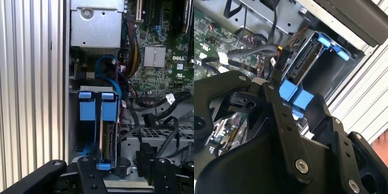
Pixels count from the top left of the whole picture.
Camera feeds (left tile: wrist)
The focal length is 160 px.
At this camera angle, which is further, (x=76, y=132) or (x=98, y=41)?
(x=76, y=132)

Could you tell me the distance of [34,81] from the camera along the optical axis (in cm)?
38.2

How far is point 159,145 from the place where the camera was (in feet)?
0.931

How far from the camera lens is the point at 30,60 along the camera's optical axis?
37.5cm

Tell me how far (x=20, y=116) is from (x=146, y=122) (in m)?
0.330

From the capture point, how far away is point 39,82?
38.2 cm

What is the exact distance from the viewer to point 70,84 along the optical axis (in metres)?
0.228

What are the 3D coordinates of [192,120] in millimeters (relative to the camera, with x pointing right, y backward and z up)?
(228, -364, -55)

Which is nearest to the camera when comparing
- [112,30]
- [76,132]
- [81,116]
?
[112,30]

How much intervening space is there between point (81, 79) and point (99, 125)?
0.079 metres

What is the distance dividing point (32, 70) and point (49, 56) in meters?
0.050

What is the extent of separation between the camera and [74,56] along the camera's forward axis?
230 millimetres

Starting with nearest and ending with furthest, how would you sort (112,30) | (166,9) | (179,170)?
(179,170), (112,30), (166,9)

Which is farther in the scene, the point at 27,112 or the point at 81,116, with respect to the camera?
the point at 27,112

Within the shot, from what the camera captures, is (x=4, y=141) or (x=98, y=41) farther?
(x=4, y=141)

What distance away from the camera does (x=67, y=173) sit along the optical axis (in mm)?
104

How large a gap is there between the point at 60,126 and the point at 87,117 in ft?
0.626

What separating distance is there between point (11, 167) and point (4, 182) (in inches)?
1.87

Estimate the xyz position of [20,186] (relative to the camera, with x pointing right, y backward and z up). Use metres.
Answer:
(-0.039, -0.083, -0.046)

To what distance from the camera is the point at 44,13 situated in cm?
36.2

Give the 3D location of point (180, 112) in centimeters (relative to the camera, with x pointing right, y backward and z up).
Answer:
(19.6, -36.3, -3.6)

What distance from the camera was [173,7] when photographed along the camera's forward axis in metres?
0.313

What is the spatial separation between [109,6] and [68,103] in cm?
13.2
